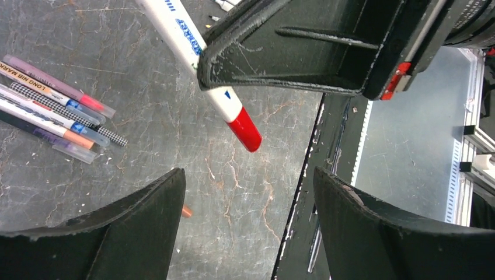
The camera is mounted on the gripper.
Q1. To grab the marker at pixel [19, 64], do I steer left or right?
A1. left

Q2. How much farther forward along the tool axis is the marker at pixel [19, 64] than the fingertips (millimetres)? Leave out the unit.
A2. 160

